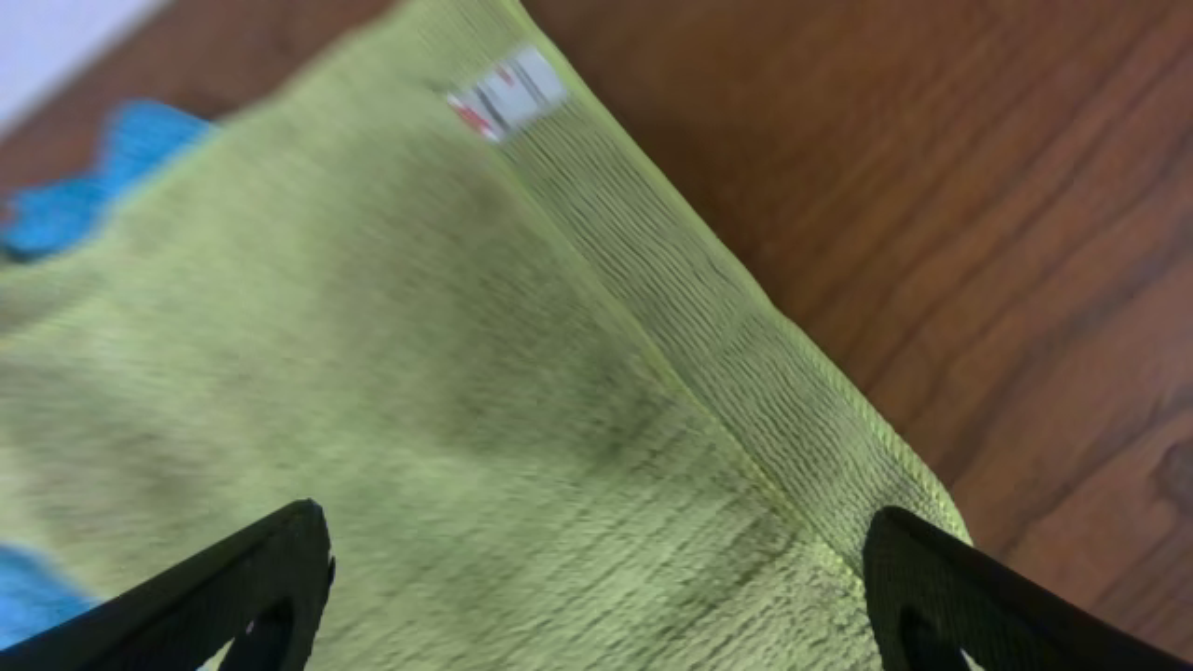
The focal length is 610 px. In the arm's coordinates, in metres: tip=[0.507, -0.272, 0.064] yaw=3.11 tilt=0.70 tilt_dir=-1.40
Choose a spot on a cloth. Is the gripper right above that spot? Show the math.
Cloth: pixel (420, 325)
Going straight down, the gripper lands at: (626, 534)
Error right in the image ≈ -0.055 m
Error up in the image ≈ 0.052 m
Image right, in the arm's axes = (cos(yaw), sin(yaw)) = (cos(3.11), sin(3.11)) = (-1.000, 0.032)
Image up, in the arm's axes = (-sin(yaw), cos(yaw)) = (-0.032, -1.000)
Move = error right × image right + error up × image up = -0.055 × (-1.000, 0.032) + 0.052 × (-0.032, -1.000) = (0.053, -0.054) m
Goal = tip + move = (0.507, -0.272) + (0.053, -0.054) = (0.560, -0.326) m
Length of the move = √(0.053² + (-0.054)²) = 0.076 m
Lined up (within 0.02 m)? 0.076 ≥ 0.02, so no
